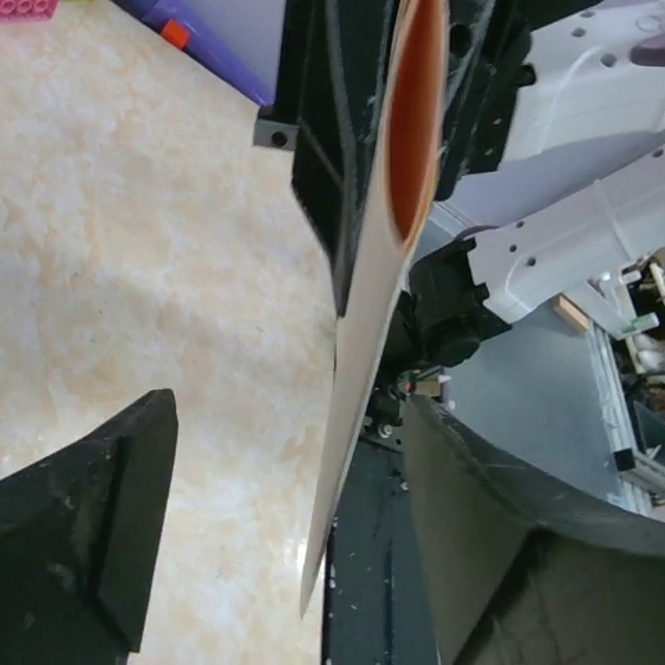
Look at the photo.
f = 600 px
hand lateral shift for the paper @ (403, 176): Right by 18 millimetres
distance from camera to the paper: 93 millimetres
